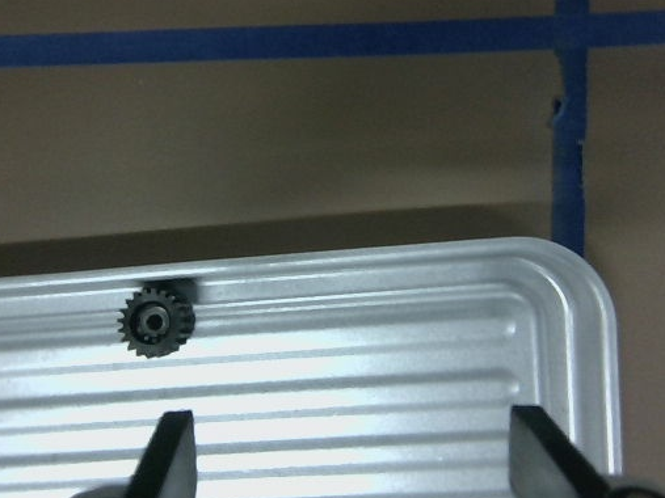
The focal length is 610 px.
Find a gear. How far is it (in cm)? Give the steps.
Location: (158, 323)
Endpoints: (136, 352), (176, 292)
Apparent size = √((176 - 136)² + (352 - 292)²) = 72 px
Physical size ≈ 2.1 cm
Distance from the camera = focal length × physical size / apparent size = 610 × 2.1 / 72 = 17.8 cm
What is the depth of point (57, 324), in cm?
19.9
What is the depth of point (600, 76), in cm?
18.4
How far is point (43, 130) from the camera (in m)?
0.20
